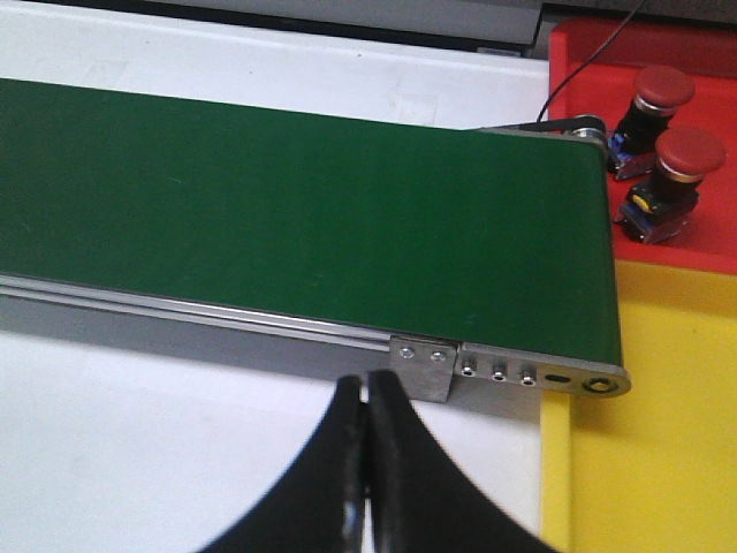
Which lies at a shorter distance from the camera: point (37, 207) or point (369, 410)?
point (369, 410)
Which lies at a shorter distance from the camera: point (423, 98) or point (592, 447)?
point (592, 447)
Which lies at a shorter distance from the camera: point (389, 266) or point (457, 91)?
point (389, 266)
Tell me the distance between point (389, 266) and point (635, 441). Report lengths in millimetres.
roughly 165 mm
